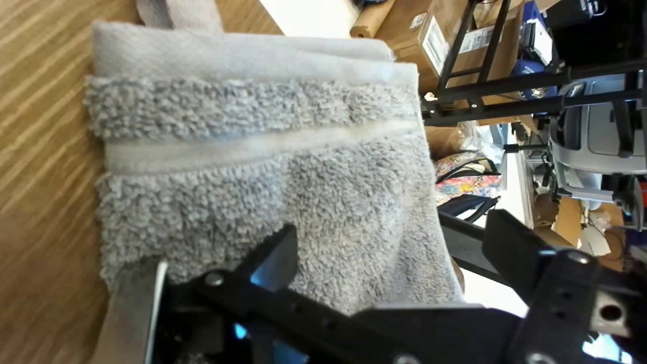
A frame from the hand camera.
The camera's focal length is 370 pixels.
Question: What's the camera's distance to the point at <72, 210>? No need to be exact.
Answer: 10 centimeters.

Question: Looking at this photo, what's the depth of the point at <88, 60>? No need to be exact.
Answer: 10 centimeters.

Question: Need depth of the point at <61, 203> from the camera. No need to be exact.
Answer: 10 centimeters.

